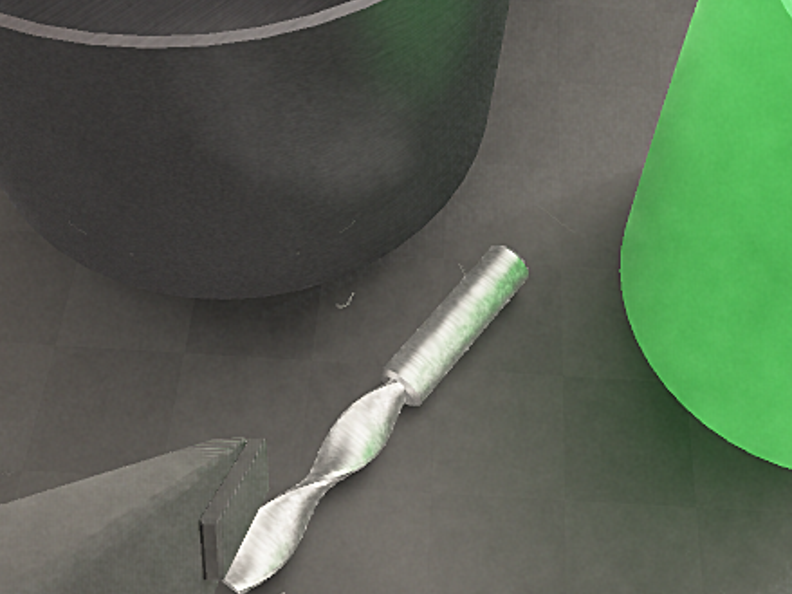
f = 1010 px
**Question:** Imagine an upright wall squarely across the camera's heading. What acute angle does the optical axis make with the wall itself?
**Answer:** 27°

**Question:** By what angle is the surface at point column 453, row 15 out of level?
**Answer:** 89°

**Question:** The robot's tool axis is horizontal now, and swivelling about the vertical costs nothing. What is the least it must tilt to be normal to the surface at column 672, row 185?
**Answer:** 2°

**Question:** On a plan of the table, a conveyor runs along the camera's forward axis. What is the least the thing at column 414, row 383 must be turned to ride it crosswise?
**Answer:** 51°

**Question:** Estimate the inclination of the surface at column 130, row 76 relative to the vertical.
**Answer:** 0°

